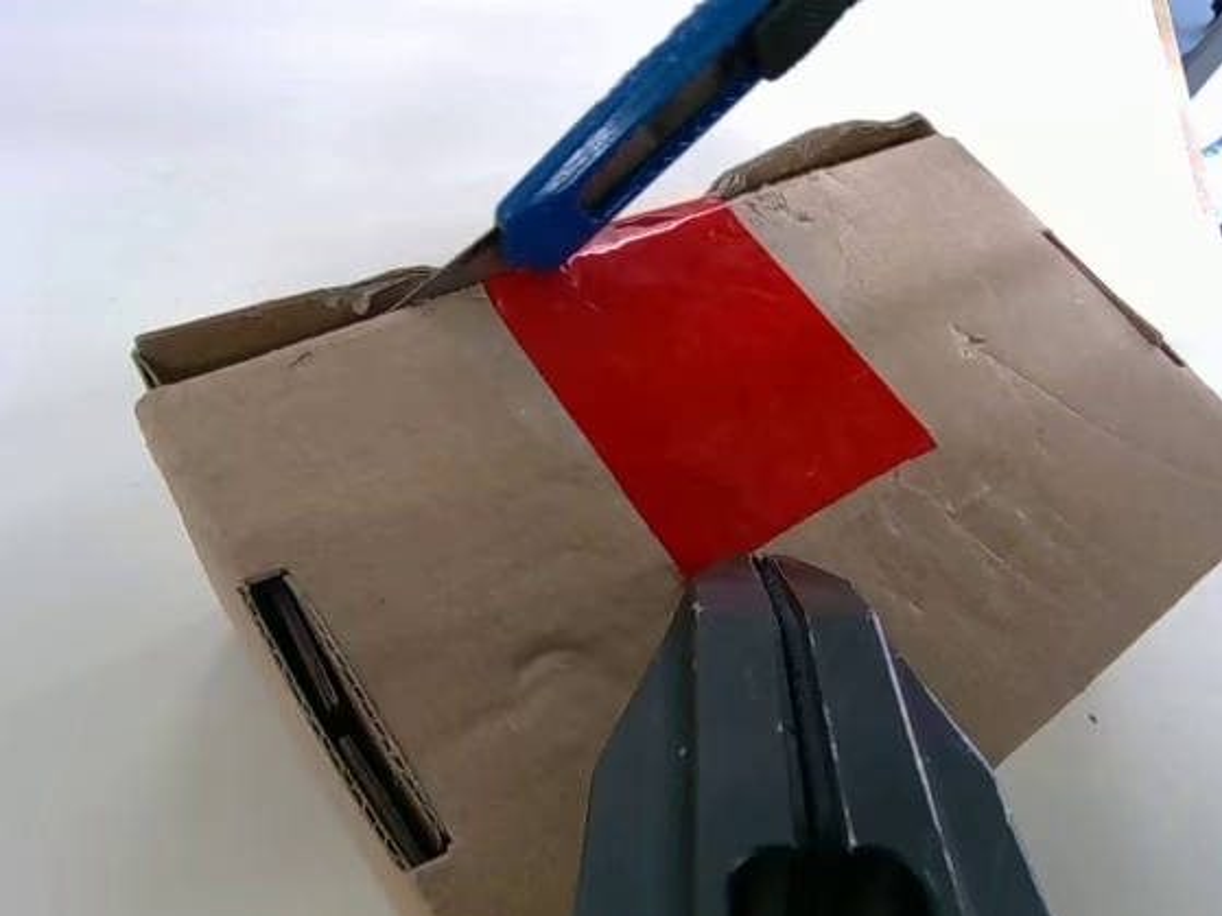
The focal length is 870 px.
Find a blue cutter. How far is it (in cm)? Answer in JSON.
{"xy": [731, 44], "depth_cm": 11.9}
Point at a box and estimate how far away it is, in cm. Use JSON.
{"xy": [429, 492], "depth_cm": 10.3}
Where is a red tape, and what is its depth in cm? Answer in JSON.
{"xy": [715, 392], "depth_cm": 12.3}
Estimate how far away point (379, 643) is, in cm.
9.2
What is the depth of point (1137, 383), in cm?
14.2
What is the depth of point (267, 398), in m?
0.105
